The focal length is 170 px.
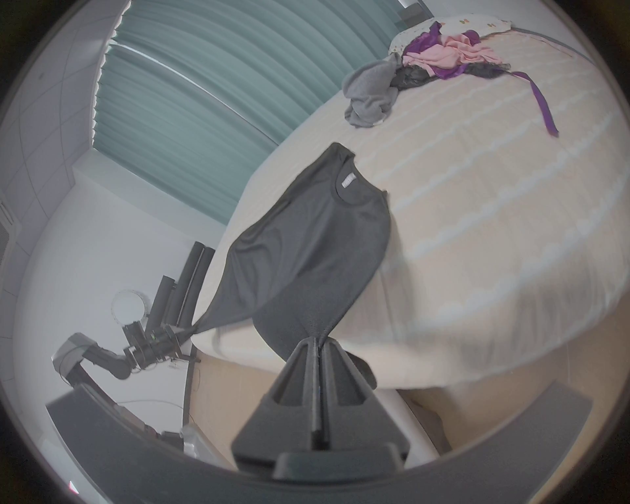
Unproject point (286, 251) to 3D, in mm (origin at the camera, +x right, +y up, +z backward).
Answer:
(-58, 3, -355)

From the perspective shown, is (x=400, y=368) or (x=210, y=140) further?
(x=210, y=140)

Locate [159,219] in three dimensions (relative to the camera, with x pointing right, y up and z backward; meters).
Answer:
(-2.144, 0.459, -1.829)

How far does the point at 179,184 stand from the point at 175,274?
49.86 inches

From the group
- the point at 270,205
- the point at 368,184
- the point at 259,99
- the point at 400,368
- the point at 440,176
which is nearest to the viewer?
the point at 400,368

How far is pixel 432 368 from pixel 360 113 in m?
0.49

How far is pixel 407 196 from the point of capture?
208 millimetres

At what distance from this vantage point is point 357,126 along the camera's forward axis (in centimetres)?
39.7

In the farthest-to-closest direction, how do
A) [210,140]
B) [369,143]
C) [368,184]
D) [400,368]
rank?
1. [210,140]
2. [369,143]
3. [368,184]
4. [400,368]

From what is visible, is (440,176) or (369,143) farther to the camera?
(369,143)

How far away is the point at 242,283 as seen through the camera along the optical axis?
44.5 centimetres

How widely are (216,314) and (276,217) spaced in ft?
1.17

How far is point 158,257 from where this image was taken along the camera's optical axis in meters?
1.90

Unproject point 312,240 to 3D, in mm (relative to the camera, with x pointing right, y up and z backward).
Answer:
(-4, 20, -286)

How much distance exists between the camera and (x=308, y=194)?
403mm

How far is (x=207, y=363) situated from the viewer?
159.5 centimetres

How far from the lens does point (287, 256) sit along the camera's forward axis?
344 millimetres

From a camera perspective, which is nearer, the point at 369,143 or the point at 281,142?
the point at 369,143

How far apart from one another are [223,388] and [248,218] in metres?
1.61

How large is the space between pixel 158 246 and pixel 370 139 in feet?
9.41

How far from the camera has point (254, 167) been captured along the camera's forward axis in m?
1.76

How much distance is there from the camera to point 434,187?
7.14 inches

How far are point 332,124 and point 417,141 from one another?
0.46m
